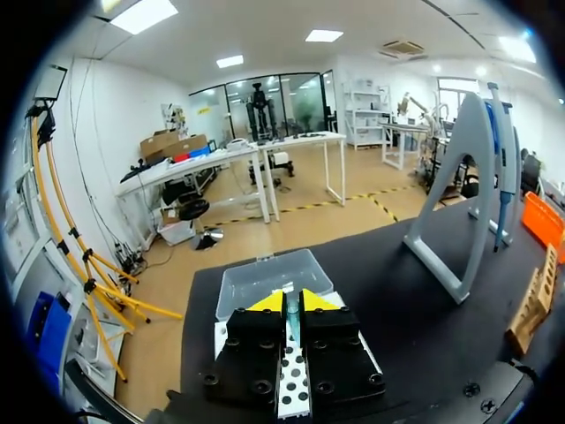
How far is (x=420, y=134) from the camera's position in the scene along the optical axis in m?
3.073

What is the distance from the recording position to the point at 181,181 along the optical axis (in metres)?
2.461

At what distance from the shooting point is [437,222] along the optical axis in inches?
13.31

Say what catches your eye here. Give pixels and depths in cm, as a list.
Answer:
- tip box (266,276): 25.9 cm

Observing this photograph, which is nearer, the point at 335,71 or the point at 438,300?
the point at 438,300

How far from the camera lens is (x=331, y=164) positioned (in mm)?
3217

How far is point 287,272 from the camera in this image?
0.264 meters

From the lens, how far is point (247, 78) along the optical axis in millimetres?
4087

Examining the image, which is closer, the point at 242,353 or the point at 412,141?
the point at 242,353

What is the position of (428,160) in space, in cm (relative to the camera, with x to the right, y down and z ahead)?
(215.2, -96.5, 227.5)

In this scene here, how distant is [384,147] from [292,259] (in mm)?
3527

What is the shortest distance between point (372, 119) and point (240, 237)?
4180 mm

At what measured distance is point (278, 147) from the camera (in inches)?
57.28

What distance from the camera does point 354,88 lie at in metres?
3.495

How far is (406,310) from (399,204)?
77.26 inches

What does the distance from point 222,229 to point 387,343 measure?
6.247 feet

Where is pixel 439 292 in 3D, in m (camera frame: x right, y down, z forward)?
(0.221, 0.108, 0.203)

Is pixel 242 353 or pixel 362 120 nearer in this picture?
pixel 242 353
